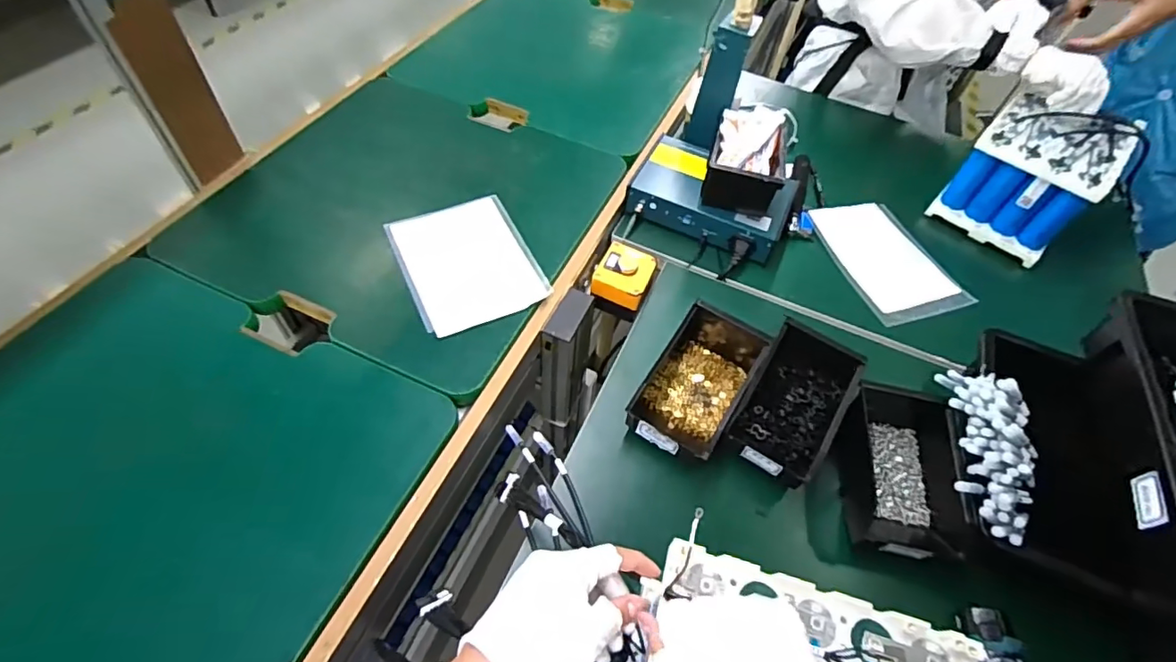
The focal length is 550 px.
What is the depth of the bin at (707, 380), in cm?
64.9
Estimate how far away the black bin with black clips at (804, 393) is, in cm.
63.4
